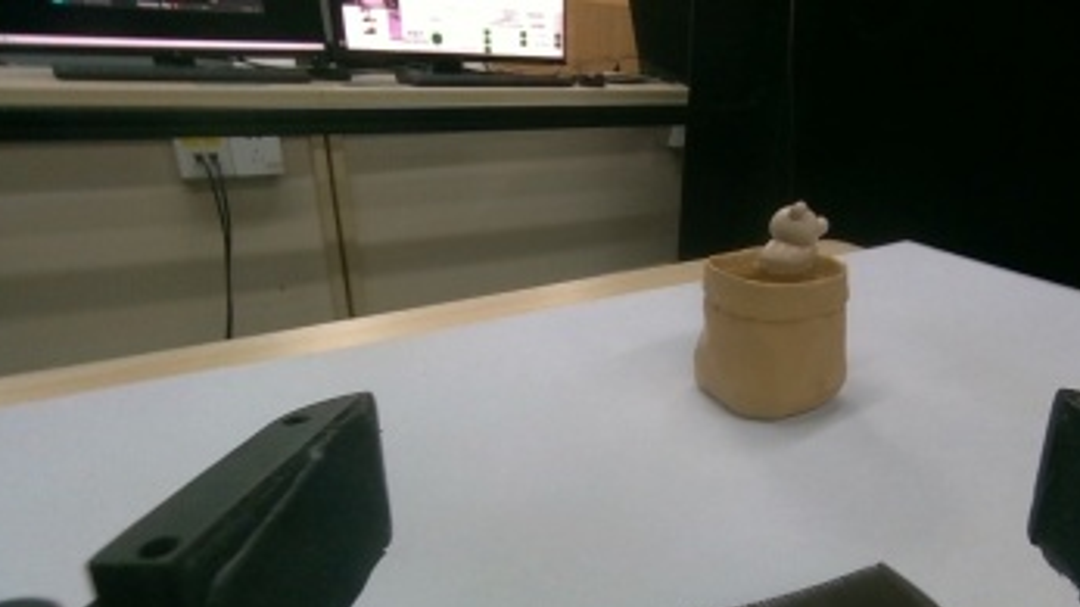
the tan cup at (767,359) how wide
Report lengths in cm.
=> 7.5 centimeters.
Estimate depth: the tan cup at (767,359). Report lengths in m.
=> 0.345 meters.
